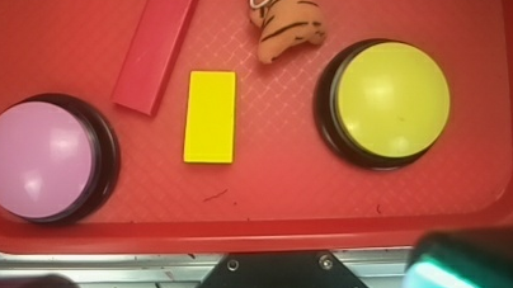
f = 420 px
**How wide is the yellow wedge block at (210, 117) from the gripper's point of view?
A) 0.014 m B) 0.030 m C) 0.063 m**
B

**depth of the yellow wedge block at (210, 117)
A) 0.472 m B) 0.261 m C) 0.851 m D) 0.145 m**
B

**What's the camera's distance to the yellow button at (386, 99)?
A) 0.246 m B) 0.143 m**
A

